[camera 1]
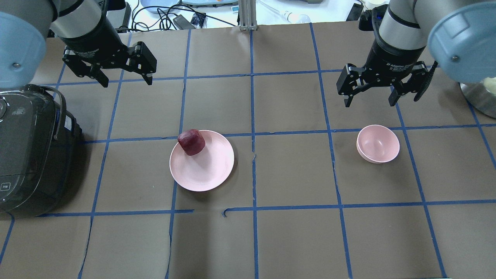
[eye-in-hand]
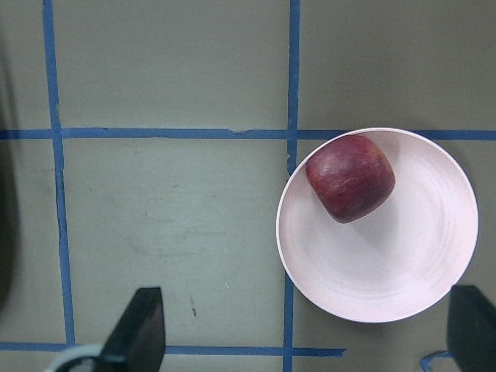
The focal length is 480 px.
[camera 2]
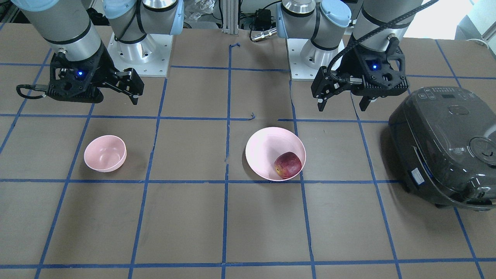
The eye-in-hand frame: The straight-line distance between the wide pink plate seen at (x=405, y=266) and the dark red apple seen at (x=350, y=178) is 0.146 metres.
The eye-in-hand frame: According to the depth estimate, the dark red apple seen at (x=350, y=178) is 0.400 metres from the camera.
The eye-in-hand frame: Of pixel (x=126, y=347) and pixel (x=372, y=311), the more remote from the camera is pixel (x=372, y=311).
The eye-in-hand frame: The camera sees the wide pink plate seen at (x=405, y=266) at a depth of 0.485 metres.
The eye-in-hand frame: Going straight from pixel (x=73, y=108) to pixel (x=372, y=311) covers 0.365 metres.
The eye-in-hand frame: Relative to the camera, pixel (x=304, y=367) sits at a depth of 0.521 metres.
